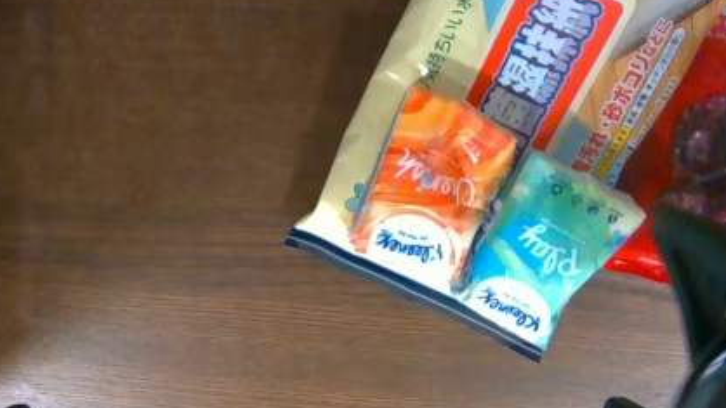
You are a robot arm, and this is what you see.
Prompt: Is the packet @ (561, 224) lost if only the right half of the frame is kept?
Response: No

Prompt: The arm sets a ruler down so it separates the orange sachet @ (447, 160) from the packet @ (561, 224). Which side of the ruler is the packet @ (561, 224) on in the image, right or left?
Response: Right

